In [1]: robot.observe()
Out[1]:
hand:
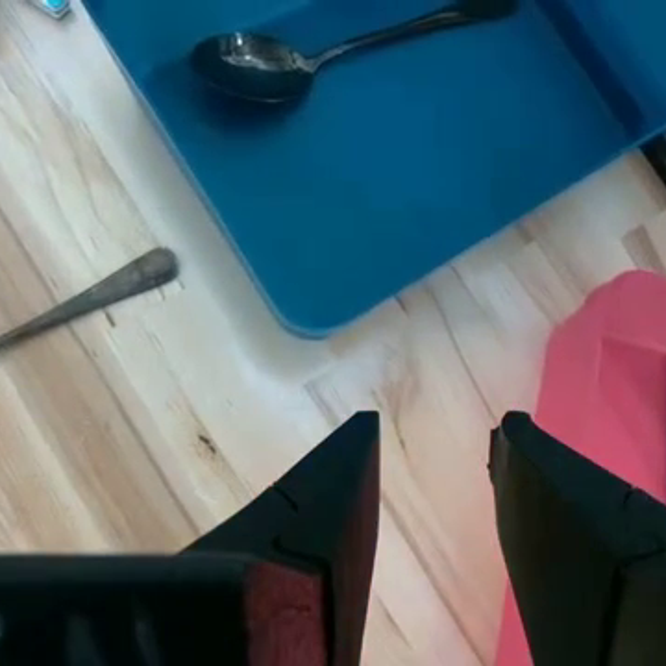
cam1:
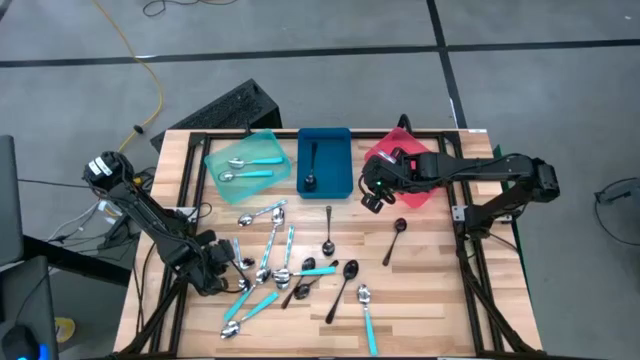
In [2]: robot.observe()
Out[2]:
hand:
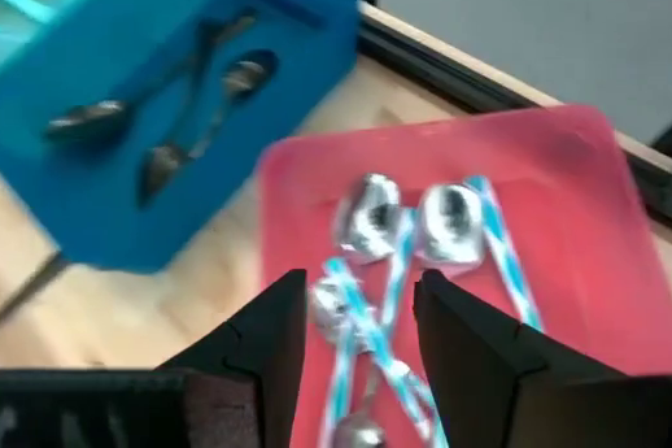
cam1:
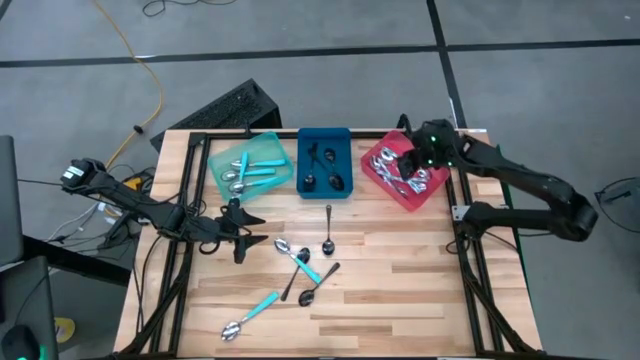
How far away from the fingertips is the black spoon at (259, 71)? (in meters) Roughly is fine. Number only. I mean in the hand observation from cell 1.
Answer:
0.25
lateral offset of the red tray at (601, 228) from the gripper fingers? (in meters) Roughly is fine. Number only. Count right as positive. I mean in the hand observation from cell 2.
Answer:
0.16
